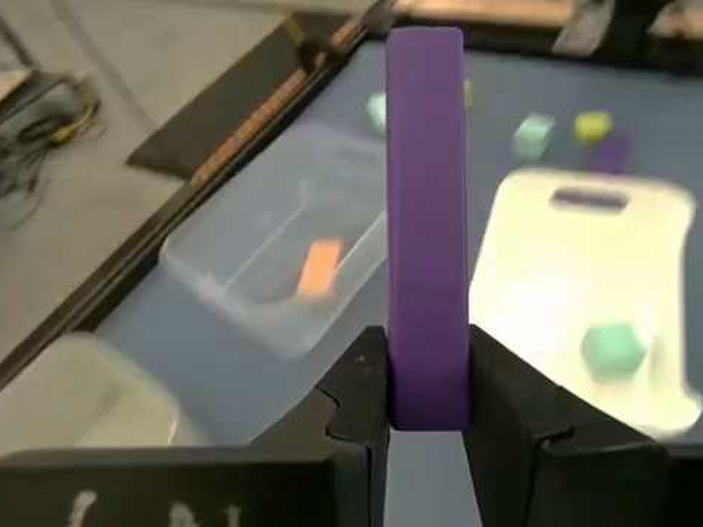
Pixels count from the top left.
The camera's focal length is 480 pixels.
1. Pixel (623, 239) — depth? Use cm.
Roughly 37.6 cm.
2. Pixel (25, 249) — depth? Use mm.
Roughly 1928 mm.
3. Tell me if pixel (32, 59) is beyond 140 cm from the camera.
Yep.
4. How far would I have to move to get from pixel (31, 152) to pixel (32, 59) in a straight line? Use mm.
Roughly 773 mm.
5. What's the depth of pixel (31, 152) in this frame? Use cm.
Roughly 240.1 cm.
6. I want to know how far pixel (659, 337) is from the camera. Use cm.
Roughly 34.9 cm.
